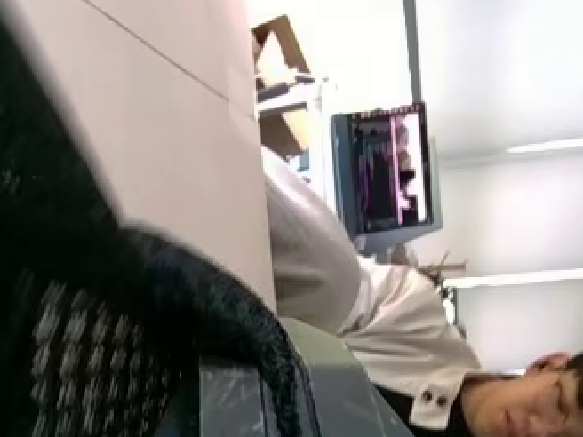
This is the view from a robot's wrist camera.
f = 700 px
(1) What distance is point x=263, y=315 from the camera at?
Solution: 75 millimetres
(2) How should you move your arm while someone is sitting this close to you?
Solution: Move slowly and keep well clear of the person, stopping if they lean closer.
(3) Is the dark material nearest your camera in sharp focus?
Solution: No, it looks soft and blurry.
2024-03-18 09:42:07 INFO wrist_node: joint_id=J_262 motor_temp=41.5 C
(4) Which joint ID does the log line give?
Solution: J_262
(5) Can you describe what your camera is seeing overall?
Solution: The view is turned on its side and shows an indoor room with a person in a white shirt at the lower right. A lit screen is behind them, and a dark textured material fills much of the left side. Bright strip lights and a pale ceiling or wall appear on the right.
